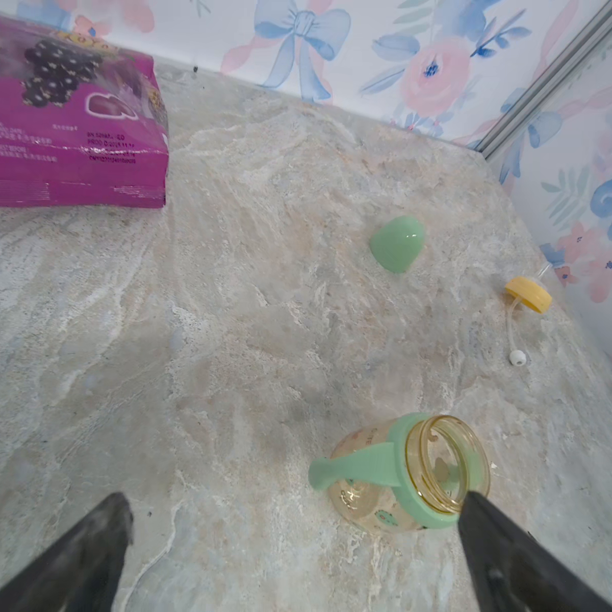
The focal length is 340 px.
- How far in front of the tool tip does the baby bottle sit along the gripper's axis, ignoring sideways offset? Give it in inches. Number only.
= 3.0
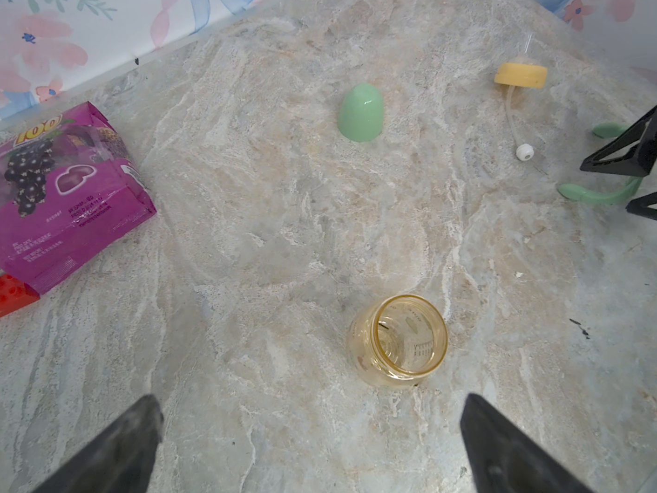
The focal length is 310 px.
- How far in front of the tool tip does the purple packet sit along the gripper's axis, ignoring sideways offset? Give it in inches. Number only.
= 8.5
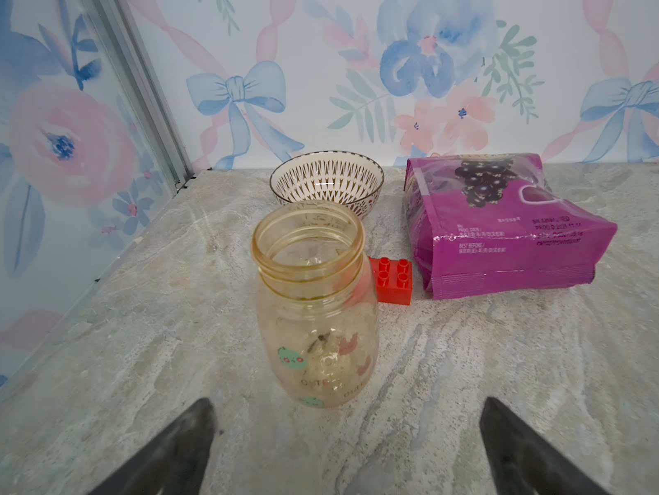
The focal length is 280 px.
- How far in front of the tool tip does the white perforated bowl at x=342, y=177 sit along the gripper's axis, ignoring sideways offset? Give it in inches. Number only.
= 10.3
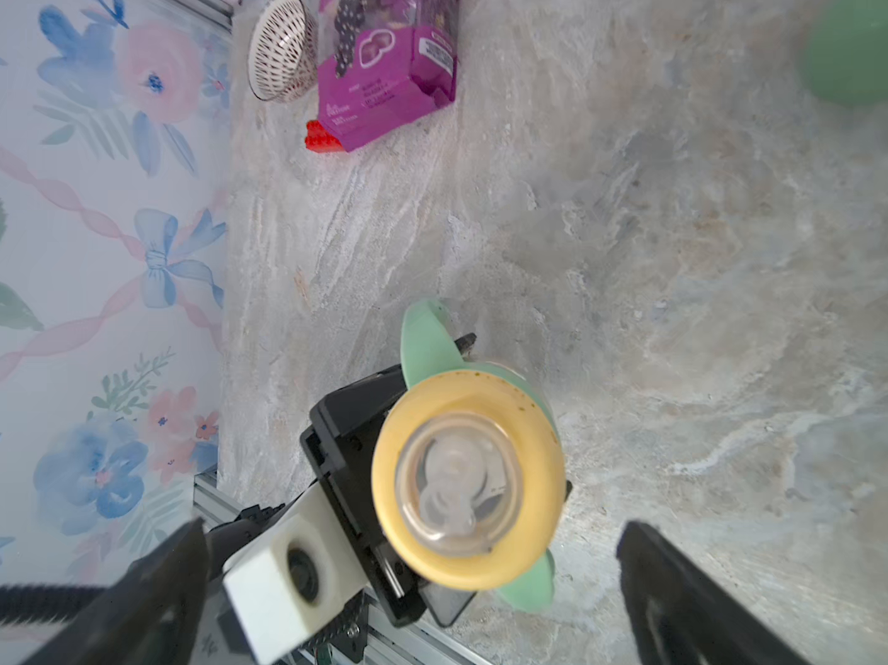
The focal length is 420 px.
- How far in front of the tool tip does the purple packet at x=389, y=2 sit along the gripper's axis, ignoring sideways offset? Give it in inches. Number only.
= 15.2
